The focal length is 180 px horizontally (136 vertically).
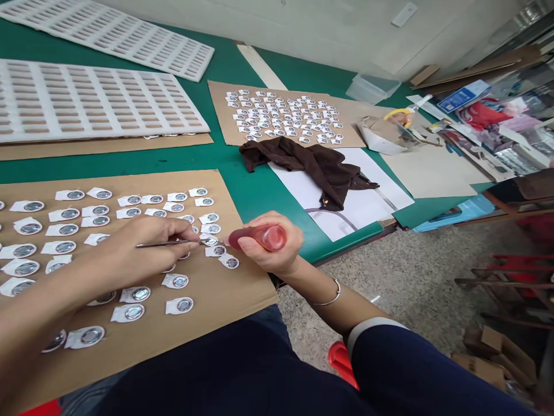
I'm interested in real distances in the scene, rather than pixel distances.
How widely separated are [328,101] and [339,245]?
0.622 metres

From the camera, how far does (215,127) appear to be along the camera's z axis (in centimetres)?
40.2

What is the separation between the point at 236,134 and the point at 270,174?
155mm

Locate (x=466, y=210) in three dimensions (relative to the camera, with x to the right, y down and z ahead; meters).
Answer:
(1.524, 0.021, 1.664)

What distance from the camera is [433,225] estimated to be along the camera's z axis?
1.893 metres

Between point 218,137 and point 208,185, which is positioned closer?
point 208,185

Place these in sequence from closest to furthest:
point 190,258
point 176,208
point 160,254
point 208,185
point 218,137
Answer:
point 160,254
point 190,258
point 176,208
point 208,185
point 218,137

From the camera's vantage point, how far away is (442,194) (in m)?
0.648

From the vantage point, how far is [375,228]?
43.5cm

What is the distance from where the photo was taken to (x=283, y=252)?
207mm

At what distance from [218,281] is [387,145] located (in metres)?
0.665

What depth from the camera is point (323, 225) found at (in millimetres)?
377

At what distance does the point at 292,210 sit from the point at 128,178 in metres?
0.300

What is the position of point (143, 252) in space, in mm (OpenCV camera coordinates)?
(-111, 49, 137)

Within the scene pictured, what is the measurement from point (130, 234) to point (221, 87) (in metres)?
0.585

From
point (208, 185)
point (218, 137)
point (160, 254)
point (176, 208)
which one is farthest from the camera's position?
point (218, 137)

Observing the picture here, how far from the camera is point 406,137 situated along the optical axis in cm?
68.2

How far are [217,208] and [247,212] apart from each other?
54mm

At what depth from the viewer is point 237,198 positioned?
12.97 inches

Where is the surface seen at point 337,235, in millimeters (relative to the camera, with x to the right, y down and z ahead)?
(116, 72, 374)

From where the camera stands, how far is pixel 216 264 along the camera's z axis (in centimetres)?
25.0

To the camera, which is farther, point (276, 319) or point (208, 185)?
point (276, 319)
